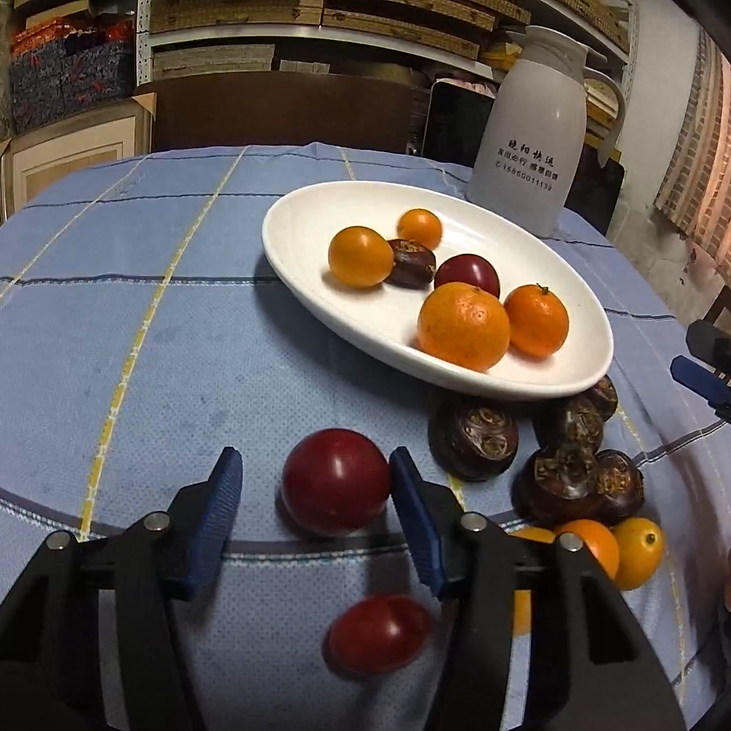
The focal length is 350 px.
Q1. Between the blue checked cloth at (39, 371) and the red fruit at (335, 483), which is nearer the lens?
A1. The red fruit

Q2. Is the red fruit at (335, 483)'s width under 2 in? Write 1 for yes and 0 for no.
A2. 1

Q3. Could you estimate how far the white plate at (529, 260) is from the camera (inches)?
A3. 10.2 in

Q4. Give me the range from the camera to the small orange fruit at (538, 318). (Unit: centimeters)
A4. 16.2 cm

